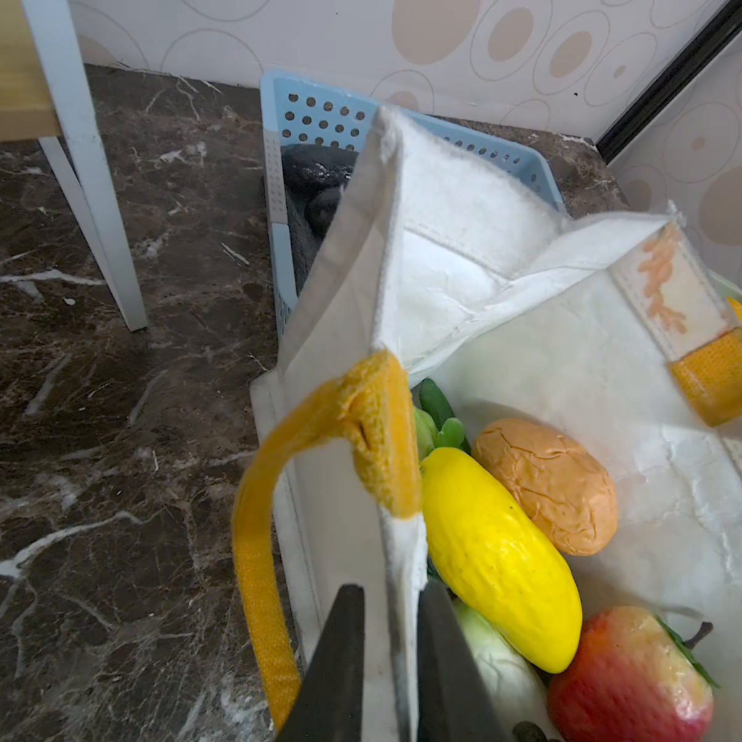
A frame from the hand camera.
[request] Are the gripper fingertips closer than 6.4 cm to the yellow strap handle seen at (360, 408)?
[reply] yes
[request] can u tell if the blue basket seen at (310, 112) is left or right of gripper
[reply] From what I can see, left.
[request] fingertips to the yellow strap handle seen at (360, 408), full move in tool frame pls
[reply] Go 0.6 cm left, 4.0 cm up and 1.6 cm forward.
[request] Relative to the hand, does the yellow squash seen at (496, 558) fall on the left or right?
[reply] The yellow squash seen at (496, 558)? right.
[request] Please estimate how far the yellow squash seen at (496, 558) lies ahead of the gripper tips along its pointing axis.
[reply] Approximately 8.0 cm.
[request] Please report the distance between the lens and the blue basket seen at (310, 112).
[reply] 36.1 cm from the camera.
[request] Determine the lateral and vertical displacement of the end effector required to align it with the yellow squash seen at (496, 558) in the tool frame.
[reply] The alignment correction needed for the yellow squash seen at (496, 558) in the end effector's frame is 5.3 cm right and 7.8 cm down.
